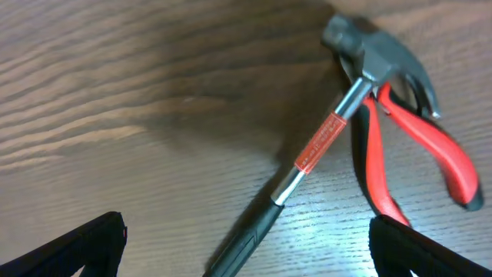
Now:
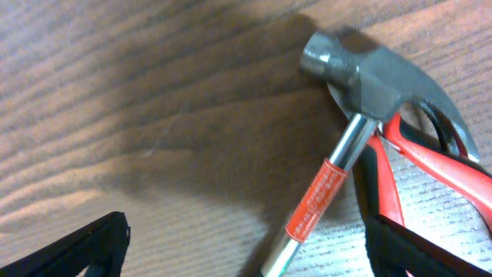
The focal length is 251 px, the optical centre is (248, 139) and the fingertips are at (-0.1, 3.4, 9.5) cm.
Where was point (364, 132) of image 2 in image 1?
[362, 92]
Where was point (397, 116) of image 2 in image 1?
[388, 84]
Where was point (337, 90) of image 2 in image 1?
[347, 61]
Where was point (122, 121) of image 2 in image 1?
[172, 72]
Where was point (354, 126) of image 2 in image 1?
[355, 87]
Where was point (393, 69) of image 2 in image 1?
[389, 47]
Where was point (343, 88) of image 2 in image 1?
[351, 59]
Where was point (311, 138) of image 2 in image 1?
[322, 98]
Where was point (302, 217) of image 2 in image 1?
[309, 153]
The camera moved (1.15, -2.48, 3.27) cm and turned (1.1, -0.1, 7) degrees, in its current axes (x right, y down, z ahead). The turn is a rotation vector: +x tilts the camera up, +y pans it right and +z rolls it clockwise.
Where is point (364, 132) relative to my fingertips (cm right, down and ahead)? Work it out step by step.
Match in image 1: (362, 92)
Lens distortion: small
With the camera's turn undone = (362, 92) rotated by (-1.1, 0.1, -7) degrees = (356, 83)
Disparity in y = 83 - 132 = -49 px
Pixels from centre = 83 - 139 = -56 px
Depth = (focal length · move down - pixels from centre · move ahead) / disparity = (251 · (-2.48) - (-56) · 3.27) / (-49) = (-622.48 - (-183.12)) / (-49) = -439.36 / (-49) = 9.0 cm
Right of the camera = (x - centre x) · depth / focal length = (364 - 248) · 9.0 / 251 = 4.2 cm
Down from the camera = (y - centre y) · depth / focal length = (132 - 139) · 9.0 / 251 = -0.3 cm
Offset = (right, down, depth) - fingertips = (4.2, -0.3, 9.0) - (-0.1, 3.4, 9.5) = (4.3, -3.7, -0.5) cm
If I closed now, would that point be between the fingertips? no
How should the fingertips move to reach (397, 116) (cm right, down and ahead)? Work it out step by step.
Match in image 1: (388, 84)
Lens distortion: small
With the camera's turn undone = (388, 84) rotated by (-1.1, 0.1, -7) degrees = (380, 72)
Disparity in y = 72 - 116 = -44 px
Pixels from centre = 72 - 139 = -67 px
Depth = (focal length · move down - pixels from centre · move ahead) / disparity = (251 · (-2.48) - (-67) · 3.27) / (-44) = (-622.48 - (-219.09)) / (-44) = -403.39 / (-44) = 9.2 cm
Right of the camera = (x - centre x) · depth / focal length = (397 - 248) · 9.2 / 251 = 5.5 cm
Down from the camera = (y - centre y) · depth / focal length = (116 - 139) · 9.2 / 251 = -0.8 cm
Offset = (right, down, depth) - fingertips = (5.5, -0.8, 9.2) - (-0.1, 3.4, 9.5) = (5.6, -4.2, -0.3) cm
If I closed now, would that point be between the fingertips? no
